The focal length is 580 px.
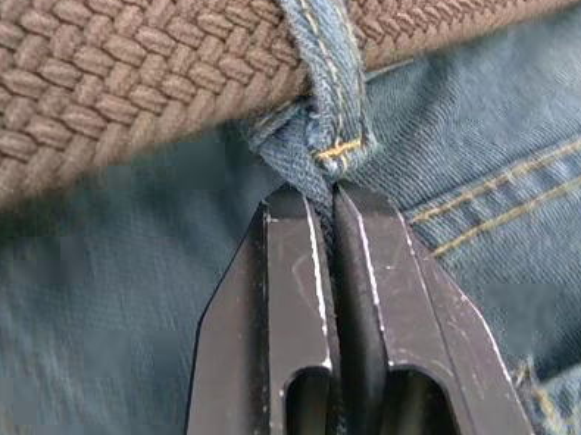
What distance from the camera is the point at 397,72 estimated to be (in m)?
0.105

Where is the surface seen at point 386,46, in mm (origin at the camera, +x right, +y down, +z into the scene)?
(16, -28, 95)

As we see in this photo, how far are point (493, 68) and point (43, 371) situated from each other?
0.324 feet

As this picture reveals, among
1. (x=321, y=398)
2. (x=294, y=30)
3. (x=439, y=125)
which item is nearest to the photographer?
(x=321, y=398)

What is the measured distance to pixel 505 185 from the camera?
113 millimetres

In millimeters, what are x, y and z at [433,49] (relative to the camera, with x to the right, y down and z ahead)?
(26, -31, 104)

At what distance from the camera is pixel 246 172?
0.098 m

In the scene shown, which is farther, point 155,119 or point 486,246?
point 486,246

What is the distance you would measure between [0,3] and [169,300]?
0.050m

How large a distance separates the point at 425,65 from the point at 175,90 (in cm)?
5.3

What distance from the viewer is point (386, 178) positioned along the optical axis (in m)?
0.102

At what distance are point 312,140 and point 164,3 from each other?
29 mm

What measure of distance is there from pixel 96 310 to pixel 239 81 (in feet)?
0.135

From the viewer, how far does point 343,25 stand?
3.37 inches

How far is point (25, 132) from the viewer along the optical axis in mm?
70

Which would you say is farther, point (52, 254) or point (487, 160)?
point (487, 160)

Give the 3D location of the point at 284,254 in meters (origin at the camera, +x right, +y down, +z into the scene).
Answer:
(-0.001, 0.004, 0.072)

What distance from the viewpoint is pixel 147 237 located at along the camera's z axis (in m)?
0.093

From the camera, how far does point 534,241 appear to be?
113 millimetres

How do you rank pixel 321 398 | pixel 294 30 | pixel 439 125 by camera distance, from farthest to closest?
pixel 439 125
pixel 294 30
pixel 321 398

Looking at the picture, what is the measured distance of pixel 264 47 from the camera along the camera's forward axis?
8.3 cm

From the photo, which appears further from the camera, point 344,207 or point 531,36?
point 531,36

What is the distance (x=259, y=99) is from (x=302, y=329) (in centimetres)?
3.6
